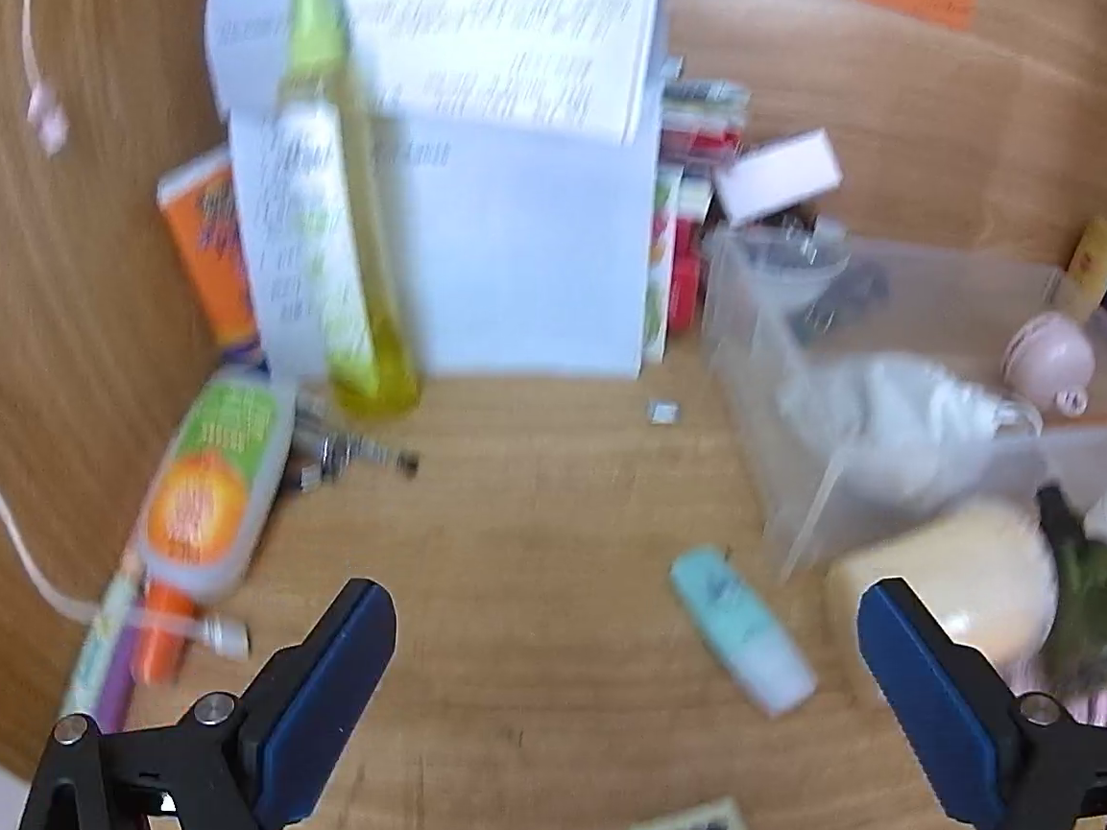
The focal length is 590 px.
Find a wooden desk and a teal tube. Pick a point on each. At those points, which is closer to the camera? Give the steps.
Wooden desk: at (532, 492), depth ≈ 25.6 cm
Teal tube: at (740, 628), depth ≈ 19.8 cm
Depths: 19.8 < 25.6
Answer: teal tube
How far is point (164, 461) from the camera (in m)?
0.202
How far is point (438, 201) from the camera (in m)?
0.252
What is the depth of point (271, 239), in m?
0.245
